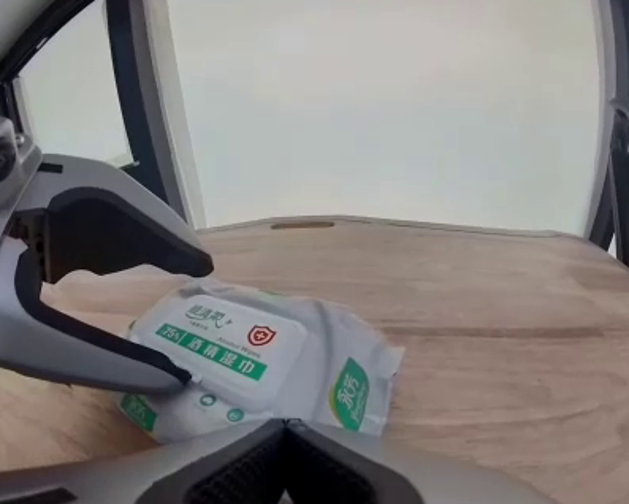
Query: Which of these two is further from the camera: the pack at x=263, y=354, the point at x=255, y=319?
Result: The point at x=255, y=319
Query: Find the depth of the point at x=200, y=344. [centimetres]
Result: 12 centimetres
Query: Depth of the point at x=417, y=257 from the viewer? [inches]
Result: 12 inches
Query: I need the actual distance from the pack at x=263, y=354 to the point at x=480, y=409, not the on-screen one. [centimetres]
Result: 14 centimetres
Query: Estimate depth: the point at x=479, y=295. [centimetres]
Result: 23 centimetres
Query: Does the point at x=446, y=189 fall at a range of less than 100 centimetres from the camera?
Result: Yes
